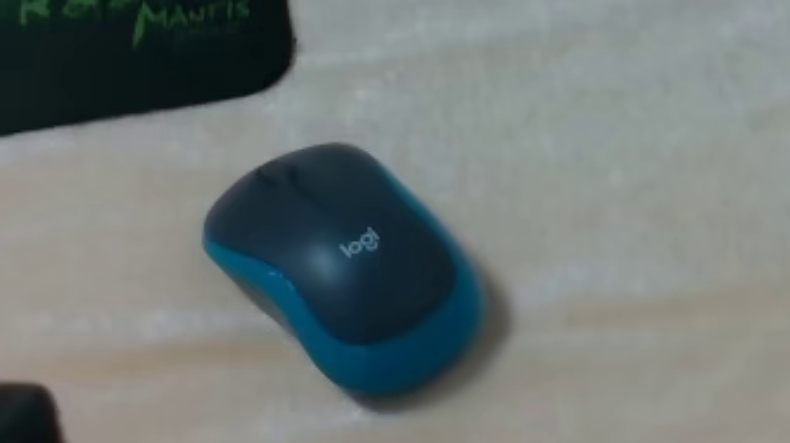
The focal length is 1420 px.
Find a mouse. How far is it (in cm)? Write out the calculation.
Position in the image: (321, 233)
Opposite edges: (285, 330), (419, 199)
Span in pixels = √((419 - 285)² + (330 - 199)²) = 187 px
True span ≈ 5.3 cm
Depth = focal length · true span / span in pixels = 1420 · 5.3 / 187 = 40.2 cm
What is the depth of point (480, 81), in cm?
48.9
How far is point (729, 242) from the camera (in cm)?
43.8
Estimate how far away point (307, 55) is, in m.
0.502
